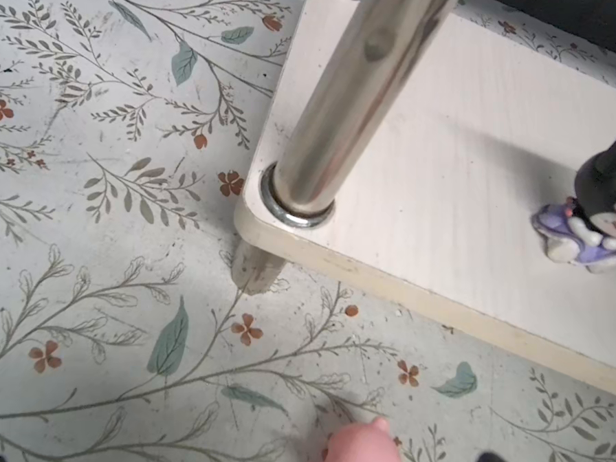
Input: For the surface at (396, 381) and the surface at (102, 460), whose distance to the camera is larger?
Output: surface at (396, 381)
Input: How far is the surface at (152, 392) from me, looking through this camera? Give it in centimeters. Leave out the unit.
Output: 18.6
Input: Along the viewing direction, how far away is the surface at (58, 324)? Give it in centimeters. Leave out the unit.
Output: 18.3
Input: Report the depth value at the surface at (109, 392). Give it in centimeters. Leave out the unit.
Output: 17.9
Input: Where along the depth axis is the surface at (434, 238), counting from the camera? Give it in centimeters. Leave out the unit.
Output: 19.8
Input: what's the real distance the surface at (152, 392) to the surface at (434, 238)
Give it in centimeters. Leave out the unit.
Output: 13.0
